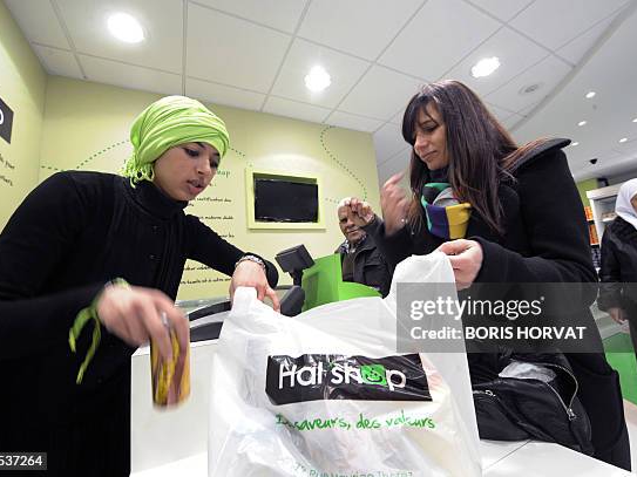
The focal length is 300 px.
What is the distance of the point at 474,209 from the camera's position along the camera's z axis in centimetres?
58

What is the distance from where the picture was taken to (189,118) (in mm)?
728

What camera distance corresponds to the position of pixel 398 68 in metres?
2.10

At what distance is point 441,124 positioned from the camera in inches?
26.5

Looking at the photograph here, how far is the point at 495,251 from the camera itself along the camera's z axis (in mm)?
457

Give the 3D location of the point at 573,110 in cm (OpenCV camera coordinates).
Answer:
(255, -128, 292)

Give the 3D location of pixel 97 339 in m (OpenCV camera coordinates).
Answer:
(-0.30, 0.14, 0.43)

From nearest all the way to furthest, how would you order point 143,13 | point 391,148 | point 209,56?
point 143,13, point 209,56, point 391,148

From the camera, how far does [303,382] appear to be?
0.35 metres

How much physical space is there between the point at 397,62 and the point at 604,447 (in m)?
2.19

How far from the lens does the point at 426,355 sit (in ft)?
1.26

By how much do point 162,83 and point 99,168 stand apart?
70 centimetres

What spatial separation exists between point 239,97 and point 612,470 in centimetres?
255

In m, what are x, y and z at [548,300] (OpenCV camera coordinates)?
(0.40, 0.11, 0.51)

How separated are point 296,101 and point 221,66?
612 millimetres

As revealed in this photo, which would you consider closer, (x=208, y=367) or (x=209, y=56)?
(x=208, y=367)

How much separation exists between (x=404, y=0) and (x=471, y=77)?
0.99 m

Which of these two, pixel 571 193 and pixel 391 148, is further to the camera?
pixel 391 148

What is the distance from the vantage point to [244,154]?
7.93 feet

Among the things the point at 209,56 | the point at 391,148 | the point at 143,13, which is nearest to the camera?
the point at 143,13

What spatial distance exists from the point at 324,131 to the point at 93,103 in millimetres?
1685

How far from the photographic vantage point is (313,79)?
2.14 metres
